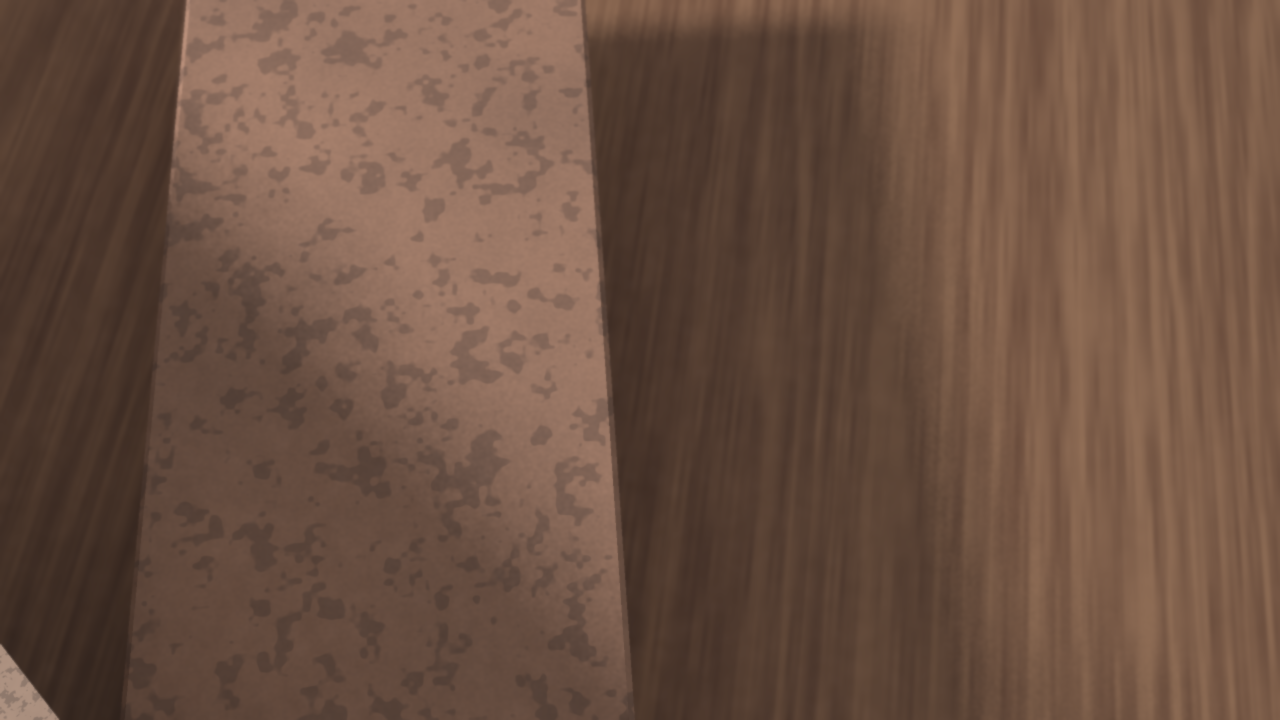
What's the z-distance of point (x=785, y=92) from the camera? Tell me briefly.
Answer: Estimated at 32 centimetres.
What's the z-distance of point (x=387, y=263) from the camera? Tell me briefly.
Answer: Estimated at 26 centimetres.
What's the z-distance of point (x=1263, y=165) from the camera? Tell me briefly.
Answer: Estimated at 32 centimetres.
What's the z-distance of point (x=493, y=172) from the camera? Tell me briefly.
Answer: Estimated at 27 centimetres.
